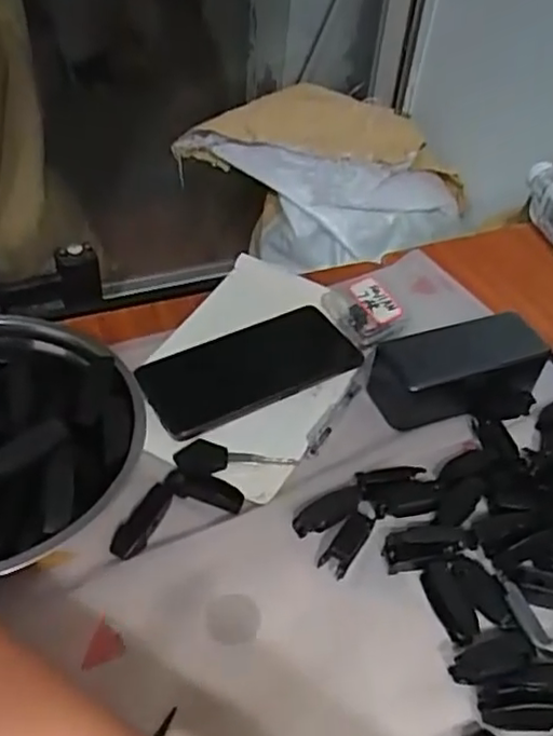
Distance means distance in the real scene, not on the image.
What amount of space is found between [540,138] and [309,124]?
1.972 ft

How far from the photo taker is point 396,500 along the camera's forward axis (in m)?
0.453

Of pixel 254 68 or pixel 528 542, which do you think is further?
pixel 254 68

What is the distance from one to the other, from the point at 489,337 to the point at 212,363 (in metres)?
0.211

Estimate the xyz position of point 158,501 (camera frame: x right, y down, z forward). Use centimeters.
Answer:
(-7.7, 8.7, 44.4)

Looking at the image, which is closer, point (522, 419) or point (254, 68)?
point (522, 419)

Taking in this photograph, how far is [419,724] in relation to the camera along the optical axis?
366 mm

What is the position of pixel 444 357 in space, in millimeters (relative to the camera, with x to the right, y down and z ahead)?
(123, -7, 502)

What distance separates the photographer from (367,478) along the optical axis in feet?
1.517

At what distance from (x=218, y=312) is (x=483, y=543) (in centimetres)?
27.1

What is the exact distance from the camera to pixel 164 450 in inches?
18.94

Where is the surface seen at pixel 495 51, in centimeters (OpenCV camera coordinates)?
(40.6, -58.8, 128.7)

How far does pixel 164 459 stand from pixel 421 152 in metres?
0.831

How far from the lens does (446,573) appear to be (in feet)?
1.383

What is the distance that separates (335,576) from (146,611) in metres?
0.116

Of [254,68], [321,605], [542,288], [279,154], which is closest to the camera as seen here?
[321,605]

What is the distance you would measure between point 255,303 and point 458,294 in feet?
0.641

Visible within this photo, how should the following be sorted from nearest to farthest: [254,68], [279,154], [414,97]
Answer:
[279,154]
[414,97]
[254,68]

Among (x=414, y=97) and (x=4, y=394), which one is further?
(x=414, y=97)

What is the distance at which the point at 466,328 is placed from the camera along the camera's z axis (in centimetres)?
52.7

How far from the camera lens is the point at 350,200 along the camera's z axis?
113.1 centimetres

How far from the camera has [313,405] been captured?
0.515m

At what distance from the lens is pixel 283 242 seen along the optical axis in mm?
1224
